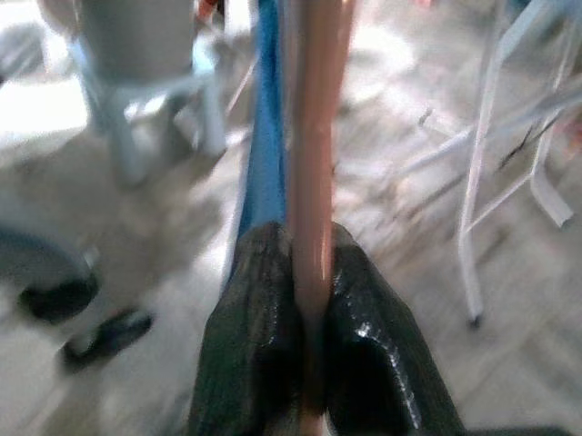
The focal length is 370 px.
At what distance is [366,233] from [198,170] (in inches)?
20.77

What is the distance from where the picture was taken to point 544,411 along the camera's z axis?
2.799ft

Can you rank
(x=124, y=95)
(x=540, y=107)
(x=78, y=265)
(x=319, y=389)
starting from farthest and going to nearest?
(x=124, y=95)
(x=540, y=107)
(x=78, y=265)
(x=319, y=389)

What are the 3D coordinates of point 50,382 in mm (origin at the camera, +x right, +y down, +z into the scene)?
(-504, 355, 768)

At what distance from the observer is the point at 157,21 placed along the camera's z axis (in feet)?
2.73

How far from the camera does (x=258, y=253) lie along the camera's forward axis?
6.8 centimetres

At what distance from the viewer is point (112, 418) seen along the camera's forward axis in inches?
29.61

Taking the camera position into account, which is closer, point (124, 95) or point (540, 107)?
point (540, 107)

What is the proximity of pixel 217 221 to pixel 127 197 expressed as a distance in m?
0.26

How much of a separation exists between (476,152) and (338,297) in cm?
86.6

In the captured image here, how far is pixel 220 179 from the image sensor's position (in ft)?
3.59

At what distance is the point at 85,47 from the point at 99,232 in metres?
0.44

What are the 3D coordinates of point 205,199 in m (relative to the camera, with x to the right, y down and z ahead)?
(-0.242, -0.040, 1.045)

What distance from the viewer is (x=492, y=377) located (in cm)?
87.5

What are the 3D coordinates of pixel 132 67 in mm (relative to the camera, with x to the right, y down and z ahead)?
(-377, -346, 869)

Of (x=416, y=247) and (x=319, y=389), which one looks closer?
(x=319, y=389)

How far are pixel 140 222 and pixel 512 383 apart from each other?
100.8 centimetres

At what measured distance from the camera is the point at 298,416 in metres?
0.06

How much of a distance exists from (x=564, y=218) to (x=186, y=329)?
1188 mm

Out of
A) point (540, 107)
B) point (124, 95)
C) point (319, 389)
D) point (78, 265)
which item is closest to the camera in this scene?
point (319, 389)

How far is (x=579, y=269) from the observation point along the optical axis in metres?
1.10

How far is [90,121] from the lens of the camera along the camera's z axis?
110.1 centimetres

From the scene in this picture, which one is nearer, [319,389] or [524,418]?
[319,389]
